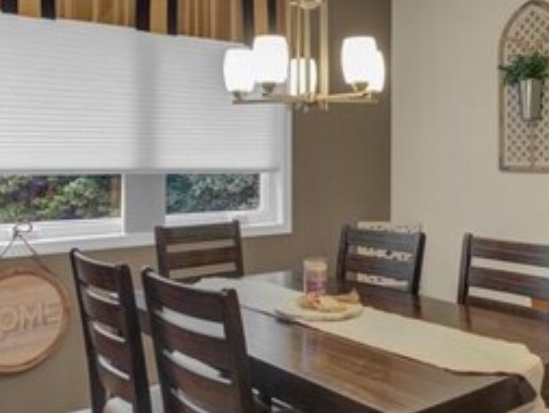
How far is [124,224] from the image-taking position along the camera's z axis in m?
3.53

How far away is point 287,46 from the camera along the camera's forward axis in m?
2.31

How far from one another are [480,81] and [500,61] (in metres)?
0.17

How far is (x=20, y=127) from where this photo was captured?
10.3 feet

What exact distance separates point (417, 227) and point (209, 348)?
9.61 ft

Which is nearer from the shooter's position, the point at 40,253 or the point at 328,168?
the point at 40,253

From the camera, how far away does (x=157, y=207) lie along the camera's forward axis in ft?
11.8

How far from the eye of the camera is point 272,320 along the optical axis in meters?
2.23

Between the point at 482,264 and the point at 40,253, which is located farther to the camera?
the point at 40,253

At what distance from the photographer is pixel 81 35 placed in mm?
3268

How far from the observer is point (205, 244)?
119 inches

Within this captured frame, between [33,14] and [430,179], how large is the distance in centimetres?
251

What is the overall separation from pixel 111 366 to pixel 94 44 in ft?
5.85

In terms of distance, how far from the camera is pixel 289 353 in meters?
1.87

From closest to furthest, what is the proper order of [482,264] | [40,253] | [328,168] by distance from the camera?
[482,264] < [40,253] < [328,168]

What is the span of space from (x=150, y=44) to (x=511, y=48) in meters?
2.02

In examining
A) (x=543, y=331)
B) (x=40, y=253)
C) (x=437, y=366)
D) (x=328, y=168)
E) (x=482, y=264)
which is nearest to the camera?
(x=437, y=366)

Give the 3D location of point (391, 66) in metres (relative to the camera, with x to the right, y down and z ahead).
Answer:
(0.81, -0.97, 4.49)

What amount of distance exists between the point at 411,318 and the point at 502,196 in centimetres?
187

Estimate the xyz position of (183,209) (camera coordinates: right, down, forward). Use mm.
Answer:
(-494, 13, 3748)

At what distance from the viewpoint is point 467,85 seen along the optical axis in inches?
157

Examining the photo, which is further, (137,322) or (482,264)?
(482,264)

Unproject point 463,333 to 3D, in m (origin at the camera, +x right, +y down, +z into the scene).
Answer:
(0.58, 0.39, 2.01)
